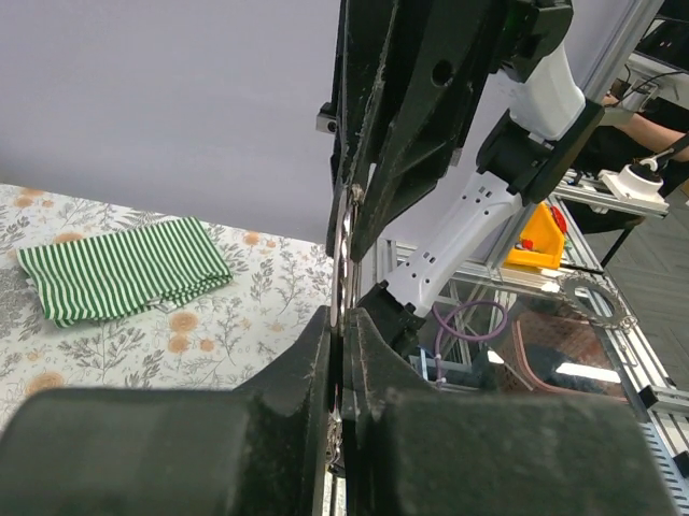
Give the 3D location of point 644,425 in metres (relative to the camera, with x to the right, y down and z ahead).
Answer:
(0.472, 0.257, 0.657)

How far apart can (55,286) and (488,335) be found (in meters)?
0.663

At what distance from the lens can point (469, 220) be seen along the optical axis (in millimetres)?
510

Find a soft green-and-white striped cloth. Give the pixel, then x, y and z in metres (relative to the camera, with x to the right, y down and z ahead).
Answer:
(118, 269), at (-0.360, 0.009, 0.656)

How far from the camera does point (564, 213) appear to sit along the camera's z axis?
3.706ft

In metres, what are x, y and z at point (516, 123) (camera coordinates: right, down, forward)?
(0.196, -0.163, 0.481)

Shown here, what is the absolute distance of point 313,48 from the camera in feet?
2.121

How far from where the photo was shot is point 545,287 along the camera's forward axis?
2.868ft

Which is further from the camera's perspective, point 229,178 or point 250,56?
point 229,178

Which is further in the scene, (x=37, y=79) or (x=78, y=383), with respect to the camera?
(x=37, y=79)

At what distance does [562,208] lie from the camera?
1.154m

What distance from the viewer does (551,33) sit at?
0.274m

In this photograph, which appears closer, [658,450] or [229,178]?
[658,450]

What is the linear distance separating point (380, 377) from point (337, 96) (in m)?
0.133

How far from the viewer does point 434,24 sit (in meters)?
0.152

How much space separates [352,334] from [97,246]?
0.706m

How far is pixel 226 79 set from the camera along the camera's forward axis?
2.241 ft

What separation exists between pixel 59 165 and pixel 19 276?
10.87 inches
